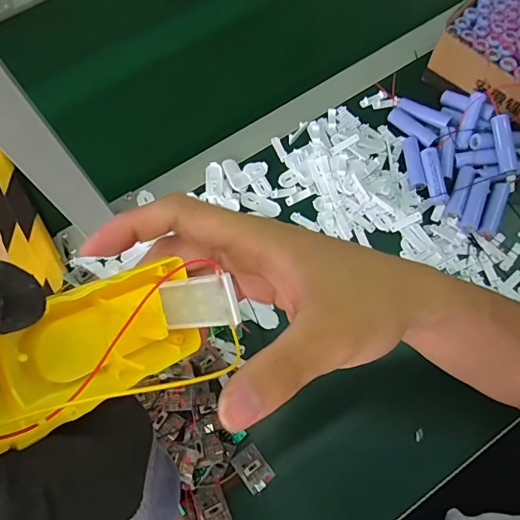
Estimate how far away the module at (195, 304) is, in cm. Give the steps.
Endpoints: (161, 301), (237, 301)
Actual size ≈ 3.0 cm
Apparent size = 237 − 161 = 76 px
Focal length ≈ 430 px
Depth = focal length × actual size / apparent size = 430 × 3.0 / 76 = 17.0 cm
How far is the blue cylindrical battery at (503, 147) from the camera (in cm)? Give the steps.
Endpoints: (498, 114), (509, 172)
Actual size ≈ 6.7 cm
Apparent size = √((509 − 498)² + (172 − 114)²) = 59 px
Depth = focal length × actual size / apparent size = 430 × 6.7 / 59 = 48.8 cm
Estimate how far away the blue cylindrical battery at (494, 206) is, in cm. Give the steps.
Endpoints: (504, 182), (486, 237)
Actual size ≈ 6.5 cm
Apparent size = √((504 − 486)² + (237 − 182)²) = 58 px
Depth = focal length × actual size / apparent size = 430 × 6.5 / 58 = 48.2 cm
